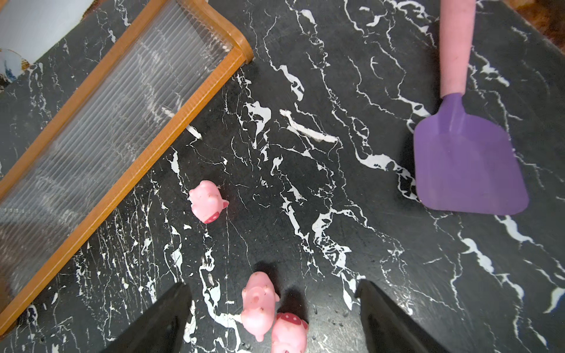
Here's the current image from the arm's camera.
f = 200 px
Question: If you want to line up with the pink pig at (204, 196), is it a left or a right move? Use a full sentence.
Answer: To grasp the pink pig at (204, 196), the jaws have to slide left.

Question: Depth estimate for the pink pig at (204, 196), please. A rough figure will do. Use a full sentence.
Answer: The distance between the camera and the pink pig at (204, 196) comes out to 0.21 m.

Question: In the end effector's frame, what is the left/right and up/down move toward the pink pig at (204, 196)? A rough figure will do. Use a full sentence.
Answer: Aligning the claw with the pink pig at (204, 196) in the gripper's frame takes 0.08 m to the left and 0.02 m down.

